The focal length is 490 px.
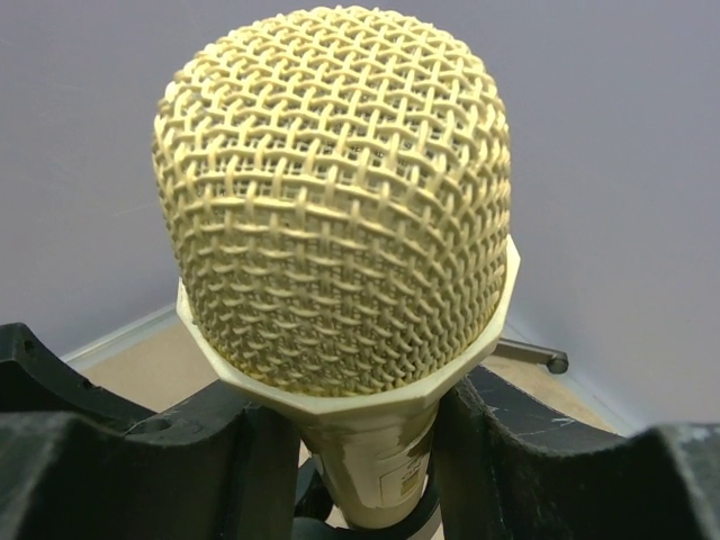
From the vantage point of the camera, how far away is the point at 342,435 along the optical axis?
85mm

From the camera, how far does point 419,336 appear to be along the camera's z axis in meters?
0.070

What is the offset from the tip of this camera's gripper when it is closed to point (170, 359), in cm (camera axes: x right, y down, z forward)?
(-21.7, 7.4, 41.1)

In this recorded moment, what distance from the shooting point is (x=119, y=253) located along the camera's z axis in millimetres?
558

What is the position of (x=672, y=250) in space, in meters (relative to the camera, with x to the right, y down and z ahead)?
(0.301, -0.019, 0.461)

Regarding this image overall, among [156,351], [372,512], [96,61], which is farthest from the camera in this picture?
[156,351]

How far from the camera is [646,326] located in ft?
1.686

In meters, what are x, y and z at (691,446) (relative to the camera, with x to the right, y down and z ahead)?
(0.022, 0.012, 0.032)

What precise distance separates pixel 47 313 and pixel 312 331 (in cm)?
58.4

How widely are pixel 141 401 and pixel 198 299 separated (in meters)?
0.513

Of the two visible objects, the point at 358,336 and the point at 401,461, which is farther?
the point at 401,461

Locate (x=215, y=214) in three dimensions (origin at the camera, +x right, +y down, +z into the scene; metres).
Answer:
(-0.018, -0.007, 0.061)

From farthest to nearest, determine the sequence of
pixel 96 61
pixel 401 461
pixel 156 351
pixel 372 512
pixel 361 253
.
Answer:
pixel 156 351 > pixel 96 61 > pixel 372 512 > pixel 401 461 > pixel 361 253

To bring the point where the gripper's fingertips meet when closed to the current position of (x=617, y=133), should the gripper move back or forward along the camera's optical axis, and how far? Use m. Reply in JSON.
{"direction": "forward", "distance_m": 0.310}

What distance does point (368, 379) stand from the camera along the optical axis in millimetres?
72

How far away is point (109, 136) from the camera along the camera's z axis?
0.470 metres

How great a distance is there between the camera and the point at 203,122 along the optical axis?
0.204 feet

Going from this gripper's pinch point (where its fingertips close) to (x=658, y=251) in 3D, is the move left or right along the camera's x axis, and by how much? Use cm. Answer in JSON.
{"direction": "right", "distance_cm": 29.3}

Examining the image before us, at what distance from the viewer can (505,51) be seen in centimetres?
51.1

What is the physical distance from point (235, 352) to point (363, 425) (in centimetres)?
2.5

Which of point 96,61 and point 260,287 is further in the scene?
point 96,61

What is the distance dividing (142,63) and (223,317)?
461mm

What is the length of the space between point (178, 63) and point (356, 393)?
0.483 meters

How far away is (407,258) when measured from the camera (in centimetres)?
6.3

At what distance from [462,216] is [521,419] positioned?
0.124 feet

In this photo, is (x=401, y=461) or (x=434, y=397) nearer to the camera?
(x=434, y=397)

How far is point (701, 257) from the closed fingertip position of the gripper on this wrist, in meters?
0.435
